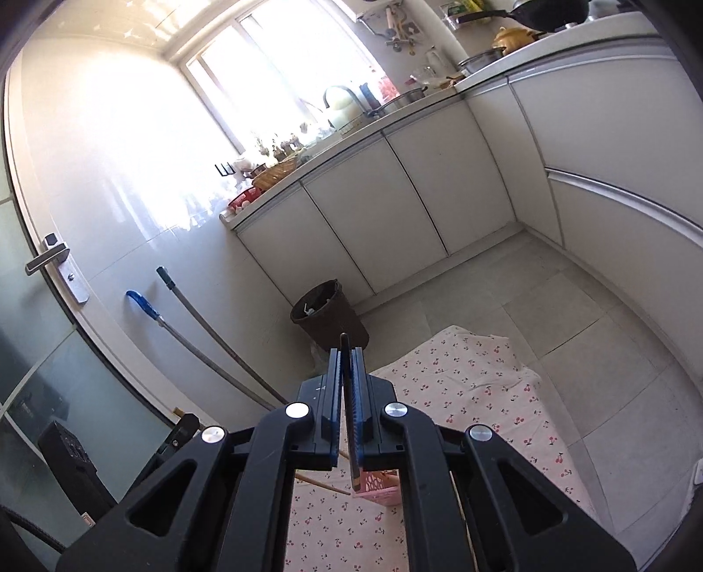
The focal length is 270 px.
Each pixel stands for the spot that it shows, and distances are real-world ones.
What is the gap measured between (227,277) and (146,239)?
38.8 cm

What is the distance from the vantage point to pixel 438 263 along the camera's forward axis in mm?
1245

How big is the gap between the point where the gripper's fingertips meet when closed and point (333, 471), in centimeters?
47.2

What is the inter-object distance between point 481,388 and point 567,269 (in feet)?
2.487

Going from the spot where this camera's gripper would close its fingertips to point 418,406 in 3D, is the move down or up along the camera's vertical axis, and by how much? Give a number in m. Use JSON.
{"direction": "down", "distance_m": 0.191}

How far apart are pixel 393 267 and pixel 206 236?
0.848m

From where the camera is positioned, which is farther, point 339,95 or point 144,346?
point 339,95

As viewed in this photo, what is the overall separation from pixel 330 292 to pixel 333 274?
0.095m

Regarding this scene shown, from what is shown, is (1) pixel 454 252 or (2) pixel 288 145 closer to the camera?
(1) pixel 454 252

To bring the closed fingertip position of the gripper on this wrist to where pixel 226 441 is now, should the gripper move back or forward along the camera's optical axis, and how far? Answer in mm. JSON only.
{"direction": "back", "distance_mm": 65}

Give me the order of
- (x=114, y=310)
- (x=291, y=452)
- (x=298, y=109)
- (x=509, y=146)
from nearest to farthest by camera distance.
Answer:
(x=291, y=452) < (x=114, y=310) < (x=509, y=146) < (x=298, y=109)

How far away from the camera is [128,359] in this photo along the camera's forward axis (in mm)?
412

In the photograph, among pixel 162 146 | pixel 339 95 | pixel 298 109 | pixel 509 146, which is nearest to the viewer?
pixel 509 146

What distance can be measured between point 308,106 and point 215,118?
68.3 centimetres

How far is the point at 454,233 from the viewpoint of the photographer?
1.161 metres

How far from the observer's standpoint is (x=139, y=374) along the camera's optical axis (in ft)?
1.375

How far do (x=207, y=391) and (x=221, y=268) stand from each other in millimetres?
518

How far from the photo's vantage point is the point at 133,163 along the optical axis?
2.328 ft

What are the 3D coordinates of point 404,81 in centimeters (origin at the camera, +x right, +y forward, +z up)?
(34.0, 122.4, 123.5)

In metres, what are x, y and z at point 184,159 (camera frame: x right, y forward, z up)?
(-0.788, 1.031, 0.640)

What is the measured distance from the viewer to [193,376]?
66.4 cm

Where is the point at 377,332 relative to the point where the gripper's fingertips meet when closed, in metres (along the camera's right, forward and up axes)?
(0.139, 1.113, -0.157)

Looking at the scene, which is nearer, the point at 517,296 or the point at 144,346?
the point at 144,346

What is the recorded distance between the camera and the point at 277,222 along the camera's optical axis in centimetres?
117.1

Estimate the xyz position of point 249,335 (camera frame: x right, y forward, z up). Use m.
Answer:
(-0.377, 0.998, -0.171)

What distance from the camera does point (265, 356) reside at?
1.017 meters

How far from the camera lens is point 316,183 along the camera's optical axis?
1079 millimetres
